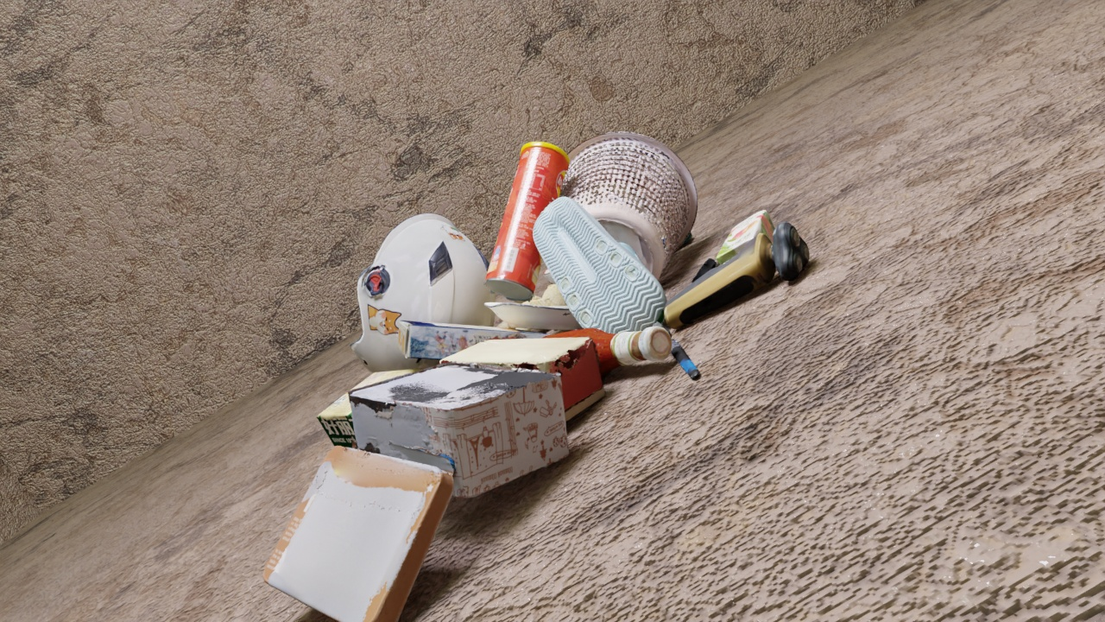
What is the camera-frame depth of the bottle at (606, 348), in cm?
85.4
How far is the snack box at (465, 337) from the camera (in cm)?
105.5
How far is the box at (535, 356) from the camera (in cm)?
82.5
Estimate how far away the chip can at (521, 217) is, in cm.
108.5
